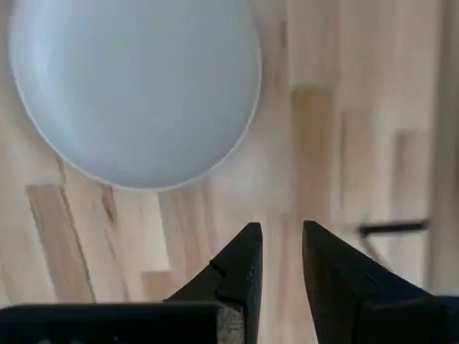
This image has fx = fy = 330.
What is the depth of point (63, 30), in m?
0.266
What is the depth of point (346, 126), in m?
0.293
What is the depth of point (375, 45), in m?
0.273
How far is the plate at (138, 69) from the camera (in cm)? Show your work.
Physical size: about 19.8 cm
Edge pixels: (20, 95), (258, 95)
Size in the image = 258 - 20 = 238 px
Distance from the camera = focal length * physical size / size in the image = 330 * 19.8 / 238 = 27.5 cm
